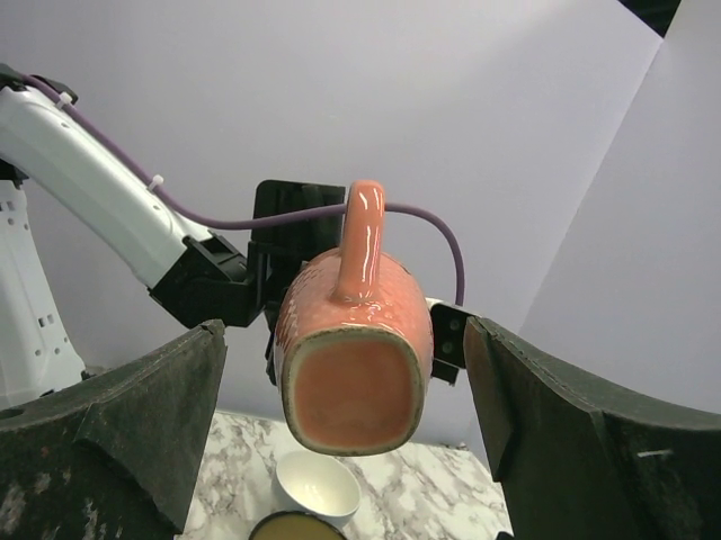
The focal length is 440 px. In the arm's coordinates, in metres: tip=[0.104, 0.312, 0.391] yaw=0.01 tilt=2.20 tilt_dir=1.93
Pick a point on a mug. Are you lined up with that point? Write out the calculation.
Mug: pixel (354, 331)
Spot straight below the gripper: (346, 331)
Error right in the picture ~ 0.000 m
Error up in the picture ~ -0.021 m
Picture right, in the arm's axes = (cos(yaw), sin(yaw)) = (cos(0.01), sin(0.01)) = (1.000, 0.010)
Picture up, in the arm's axes = (-sin(yaw), cos(yaw)) = (-0.010, 1.000)
Move = error right * picture right + error up * picture up = 0.000 * (1.000, 0.010) + (-0.021) * (-0.010, 1.000) = (0.000, -0.021) m
Goal = tip + move = (0.104, 0.312) + (0.000, -0.021) = (0.104, 0.291) m
Distance to move = sqrt(0.000**2 + (-0.021)**2) = 0.021 m
Lined up (within 0.02 m)? 0.021 >= 0.02, so no
